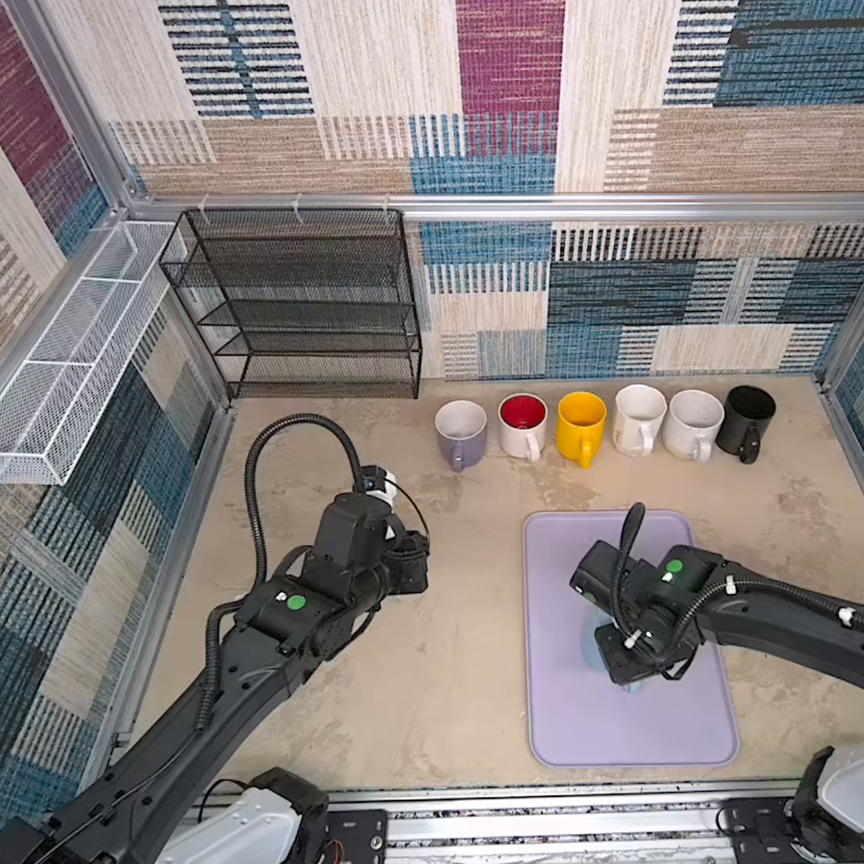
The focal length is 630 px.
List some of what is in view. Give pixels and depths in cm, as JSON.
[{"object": "black mug", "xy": [748, 408], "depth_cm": 107.0}, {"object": "yellow mug", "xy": [582, 413], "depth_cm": 109.2}, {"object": "purple mug", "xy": [461, 423], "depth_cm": 109.7}, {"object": "white mug dark rim", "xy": [523, 416], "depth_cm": 110.9}, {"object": "white tall mug", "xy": [641, 406], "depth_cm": 107.8}, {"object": "white speckled mug", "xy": [695, 416], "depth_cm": 111.1}]
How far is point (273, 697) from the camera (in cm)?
51.5
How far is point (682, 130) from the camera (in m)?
0.900
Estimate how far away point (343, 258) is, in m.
1.054
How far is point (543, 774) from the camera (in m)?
0.797
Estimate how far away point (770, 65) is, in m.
0.832
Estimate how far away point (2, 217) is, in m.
0.733
